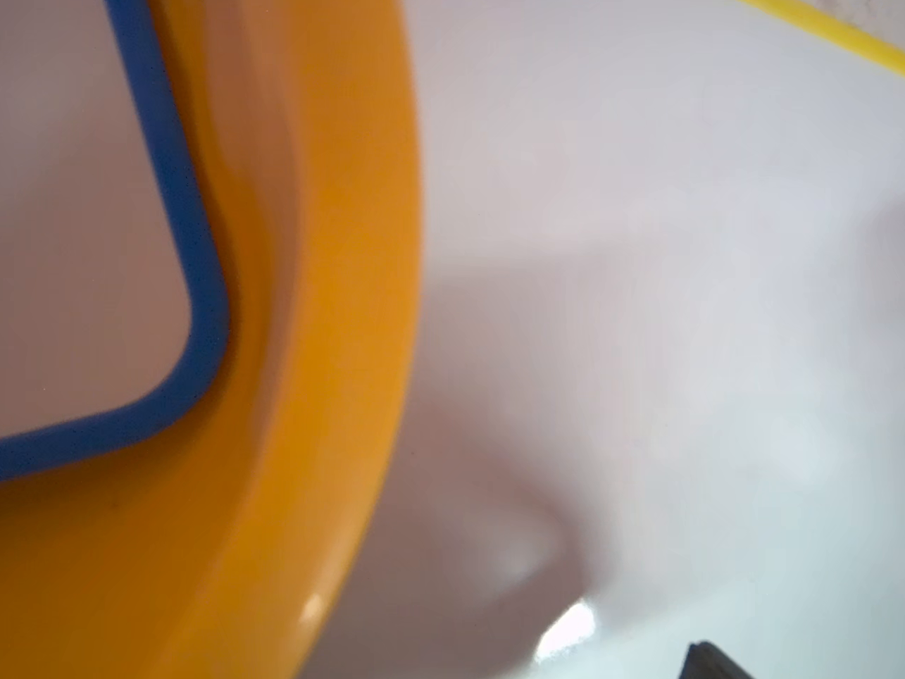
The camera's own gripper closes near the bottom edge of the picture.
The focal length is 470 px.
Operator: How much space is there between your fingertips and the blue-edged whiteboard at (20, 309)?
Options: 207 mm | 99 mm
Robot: 99 mm
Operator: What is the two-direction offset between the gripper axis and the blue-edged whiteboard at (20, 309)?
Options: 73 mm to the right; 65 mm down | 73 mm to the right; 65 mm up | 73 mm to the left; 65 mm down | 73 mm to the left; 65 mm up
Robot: 73 mm to the left; 65 mm up
